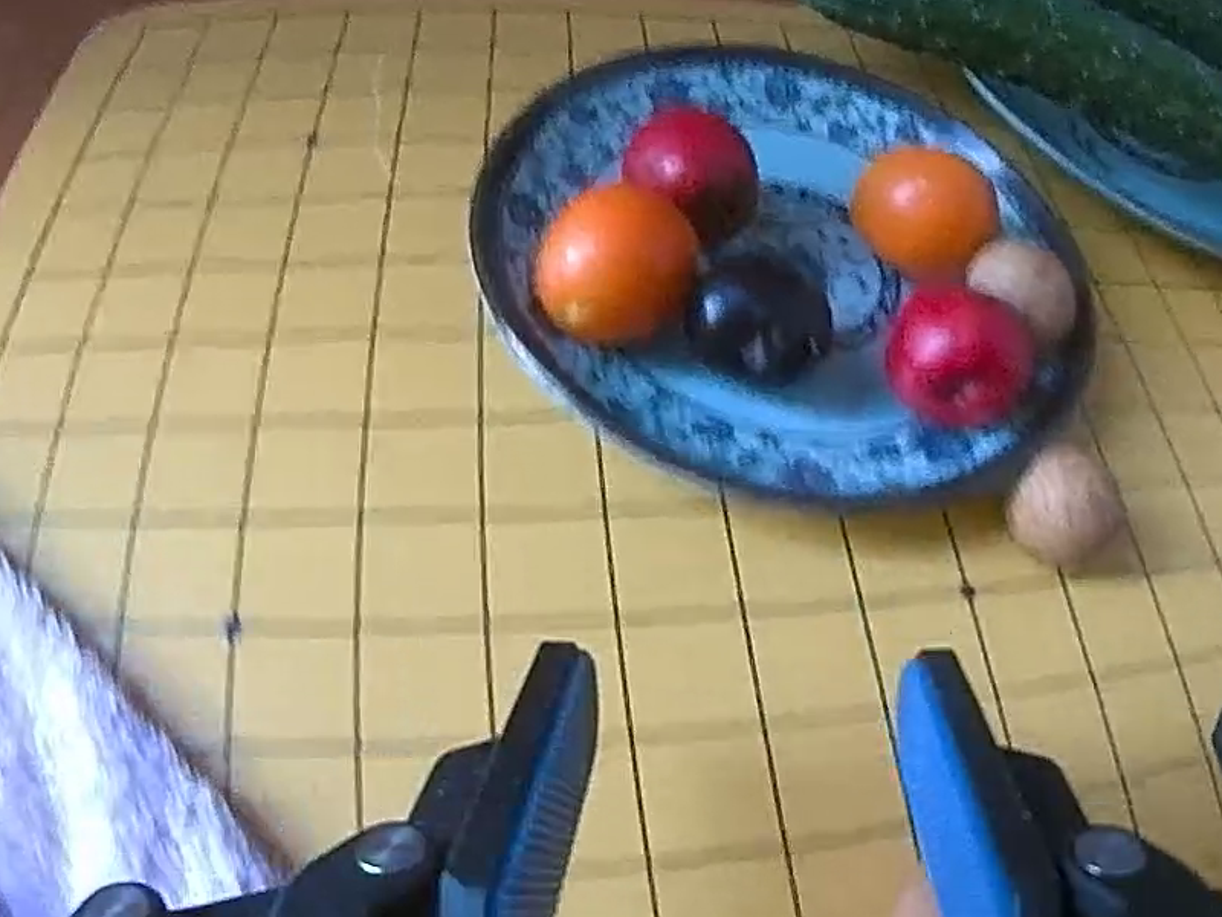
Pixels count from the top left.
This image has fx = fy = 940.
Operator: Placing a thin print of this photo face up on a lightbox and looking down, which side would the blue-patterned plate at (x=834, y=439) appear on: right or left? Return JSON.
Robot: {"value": "right"}
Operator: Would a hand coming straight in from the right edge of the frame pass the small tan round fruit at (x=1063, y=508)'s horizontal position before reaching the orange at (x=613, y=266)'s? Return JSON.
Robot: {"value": "yes"}
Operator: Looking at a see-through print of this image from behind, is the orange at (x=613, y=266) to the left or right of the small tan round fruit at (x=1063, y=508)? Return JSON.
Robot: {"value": "right"}
